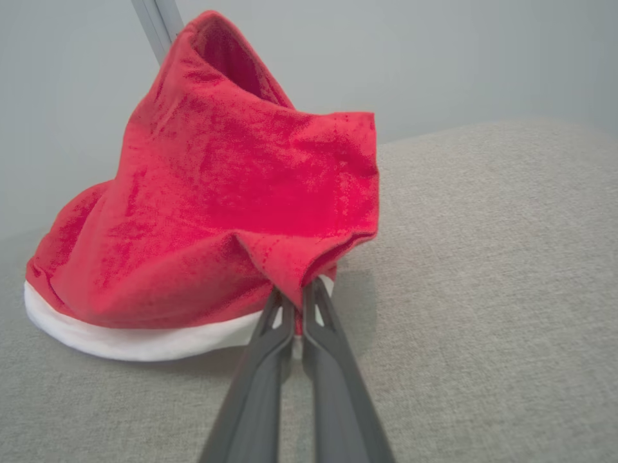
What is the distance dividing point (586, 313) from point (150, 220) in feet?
0.70

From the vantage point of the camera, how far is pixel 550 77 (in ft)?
2.09

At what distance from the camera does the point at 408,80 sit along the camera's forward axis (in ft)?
2.05

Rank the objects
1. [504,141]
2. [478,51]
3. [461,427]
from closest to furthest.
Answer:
[461,427], [504,141], [478,51]

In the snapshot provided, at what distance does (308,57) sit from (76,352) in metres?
0.58

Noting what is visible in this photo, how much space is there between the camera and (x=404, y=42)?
0.59 m

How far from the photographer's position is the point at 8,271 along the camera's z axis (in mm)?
294

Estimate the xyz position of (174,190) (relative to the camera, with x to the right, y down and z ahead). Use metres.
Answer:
(-0.063, -0.019, 0.148)

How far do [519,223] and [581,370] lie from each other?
104 mm

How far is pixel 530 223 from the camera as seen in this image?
0.696 ft

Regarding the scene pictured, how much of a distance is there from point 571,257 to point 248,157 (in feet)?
0.61

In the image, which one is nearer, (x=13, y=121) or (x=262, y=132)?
(x=262, y=132)

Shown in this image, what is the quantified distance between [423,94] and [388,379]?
0.63 meters

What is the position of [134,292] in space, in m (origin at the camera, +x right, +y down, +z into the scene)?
(-0.079, 0.027, 0.137)

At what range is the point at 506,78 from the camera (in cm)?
63.4

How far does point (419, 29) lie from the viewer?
579 millimetres

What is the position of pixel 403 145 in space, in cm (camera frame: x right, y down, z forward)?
(10.5, -9.6, 36.9)

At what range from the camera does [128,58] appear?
0.57m

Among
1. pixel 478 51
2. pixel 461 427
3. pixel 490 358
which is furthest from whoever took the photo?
pixel 478 51

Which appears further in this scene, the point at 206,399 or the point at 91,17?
the point at 91,17

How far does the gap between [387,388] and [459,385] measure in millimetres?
31

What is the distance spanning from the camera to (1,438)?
147mm
